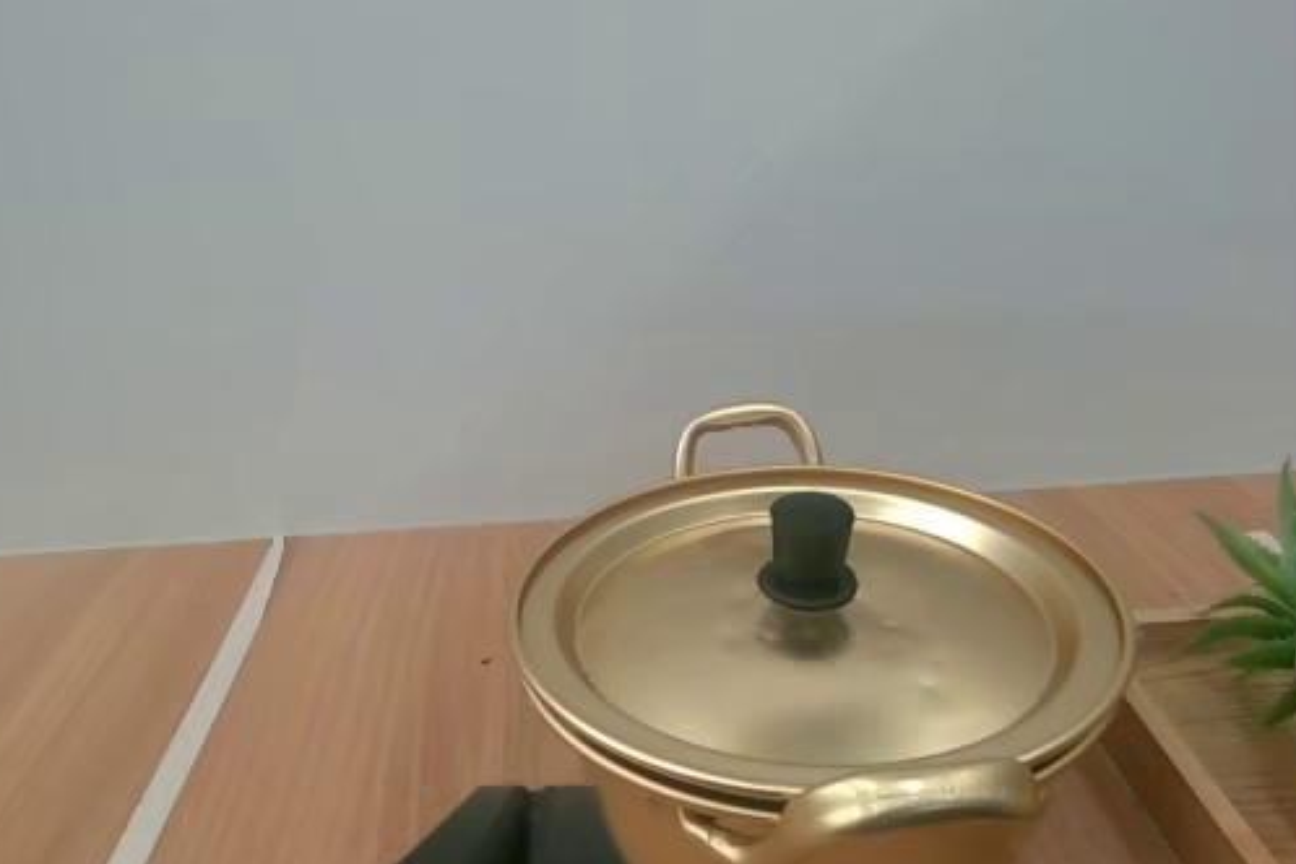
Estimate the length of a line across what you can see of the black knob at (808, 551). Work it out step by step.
Physical size ~ 3.2 cm
Edge pixels: (808, 493), (808, 610)
Size in pixels = 610 - 493 = 117 px
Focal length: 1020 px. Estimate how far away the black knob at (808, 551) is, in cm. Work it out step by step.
Depth = focal length * physical size / size in pixels = 1020 * 3.2 / 117 = 27.9 cm
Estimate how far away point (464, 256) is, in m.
0.432
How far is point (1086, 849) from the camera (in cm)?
29.8
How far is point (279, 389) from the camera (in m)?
0.458
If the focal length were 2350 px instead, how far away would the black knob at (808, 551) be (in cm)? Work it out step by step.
Depth = focal length * physical size / size in pixels = 2350 * 3.2 / 117 = 64.3 cm
